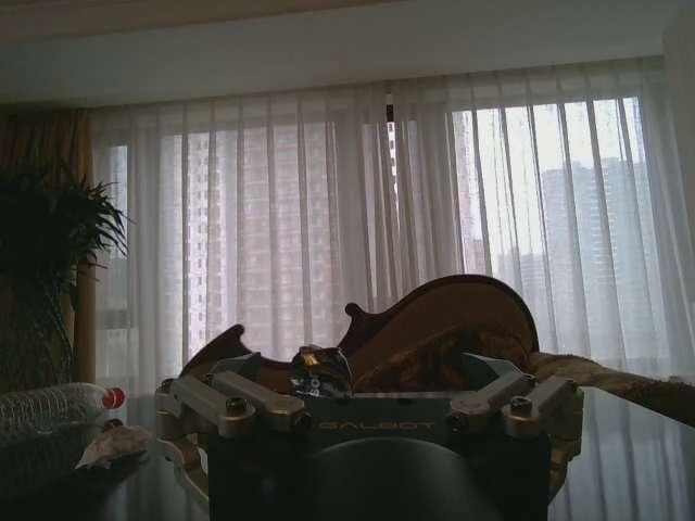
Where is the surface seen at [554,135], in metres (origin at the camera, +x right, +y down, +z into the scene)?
(1.309, -0.799, 2.616)

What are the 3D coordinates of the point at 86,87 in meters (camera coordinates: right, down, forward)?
(-1.478, -1.018, 2.423)

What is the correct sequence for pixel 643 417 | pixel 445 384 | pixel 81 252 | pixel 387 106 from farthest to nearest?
pixel 387 106, pixel 81 252, pixel 445 384, pixel 643 417

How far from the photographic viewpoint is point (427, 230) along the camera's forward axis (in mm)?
2620

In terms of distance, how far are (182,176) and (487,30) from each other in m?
1.97

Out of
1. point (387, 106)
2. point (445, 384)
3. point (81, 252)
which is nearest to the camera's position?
point (445, 384)

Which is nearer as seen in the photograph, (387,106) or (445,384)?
(445,384)

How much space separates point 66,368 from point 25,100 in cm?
163.5

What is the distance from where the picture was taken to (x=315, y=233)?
2647mm

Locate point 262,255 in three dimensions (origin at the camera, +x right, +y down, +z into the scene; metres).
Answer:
(-0.504, -0.051, 2.655)

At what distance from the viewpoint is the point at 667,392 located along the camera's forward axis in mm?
990

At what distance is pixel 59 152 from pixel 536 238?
9.989 ft

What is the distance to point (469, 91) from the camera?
270.1 cm

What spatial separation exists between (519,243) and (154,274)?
228.2cm

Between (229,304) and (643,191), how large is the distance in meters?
2.61

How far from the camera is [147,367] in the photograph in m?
2.65

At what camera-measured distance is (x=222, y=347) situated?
2.03 m

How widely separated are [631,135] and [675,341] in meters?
1.26

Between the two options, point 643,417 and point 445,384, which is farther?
point 445,384

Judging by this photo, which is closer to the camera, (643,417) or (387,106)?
(643,417)

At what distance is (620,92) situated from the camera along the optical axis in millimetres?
2616

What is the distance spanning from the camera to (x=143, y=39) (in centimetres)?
198.4

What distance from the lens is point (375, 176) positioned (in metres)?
2.67
